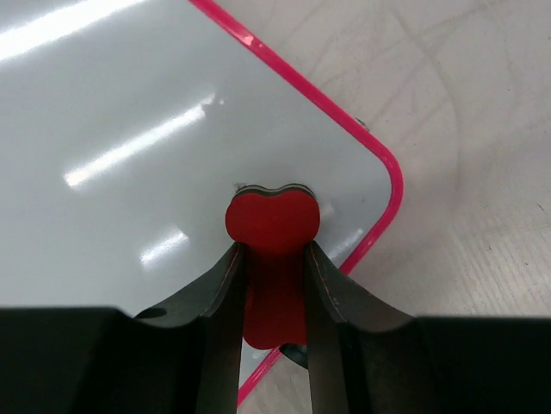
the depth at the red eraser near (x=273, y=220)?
0.137m
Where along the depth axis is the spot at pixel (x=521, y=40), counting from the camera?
0.176m
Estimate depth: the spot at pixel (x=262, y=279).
0.143m
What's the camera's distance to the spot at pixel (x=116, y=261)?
0.173m
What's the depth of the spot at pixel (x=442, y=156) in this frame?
0.181m
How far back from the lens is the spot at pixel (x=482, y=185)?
0.172m
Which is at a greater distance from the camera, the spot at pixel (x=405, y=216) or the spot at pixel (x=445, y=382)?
the spot at pixel (x=405, y=216)
